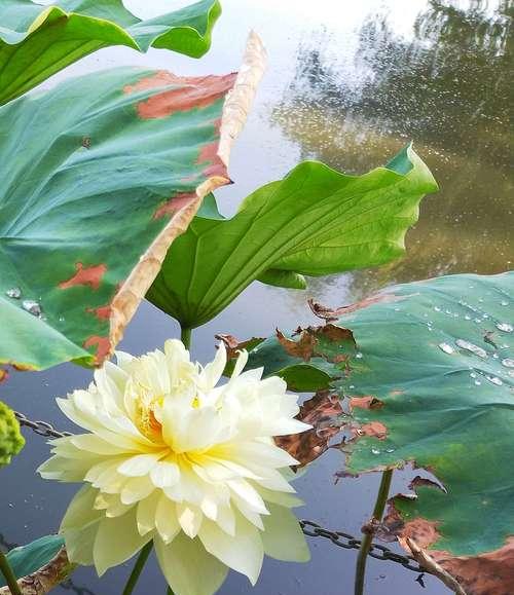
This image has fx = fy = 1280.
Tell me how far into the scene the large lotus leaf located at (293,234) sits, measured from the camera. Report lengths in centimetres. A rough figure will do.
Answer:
124 cm, roughly.
